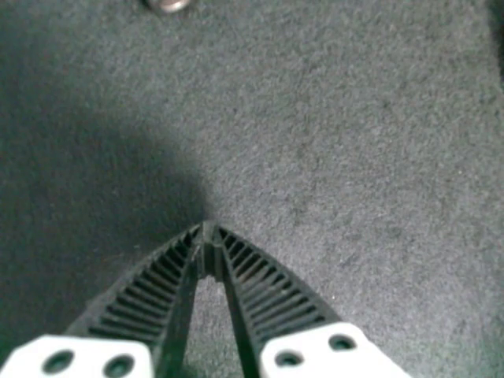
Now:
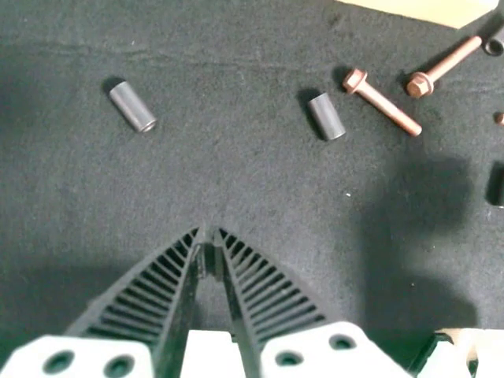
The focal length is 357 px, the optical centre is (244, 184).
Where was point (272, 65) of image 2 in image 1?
out of view
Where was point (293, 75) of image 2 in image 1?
out of view
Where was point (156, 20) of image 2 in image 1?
out of view
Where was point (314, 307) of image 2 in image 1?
on the gripper
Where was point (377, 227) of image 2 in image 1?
out of view
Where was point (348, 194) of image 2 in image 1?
out of view
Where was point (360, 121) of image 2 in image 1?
out of view
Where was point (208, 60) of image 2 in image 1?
out of view
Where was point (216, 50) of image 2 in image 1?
out of view
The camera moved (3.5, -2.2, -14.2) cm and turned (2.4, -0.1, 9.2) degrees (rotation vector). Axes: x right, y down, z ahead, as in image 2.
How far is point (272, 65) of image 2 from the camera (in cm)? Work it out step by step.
Same point in image 1: out of view, so can't triangulate
Depth ≈ 26.8 cm
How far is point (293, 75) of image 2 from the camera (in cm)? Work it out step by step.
Same point in image 1: out of view, so can't triangulate
Depth ≈ 27.0 cm
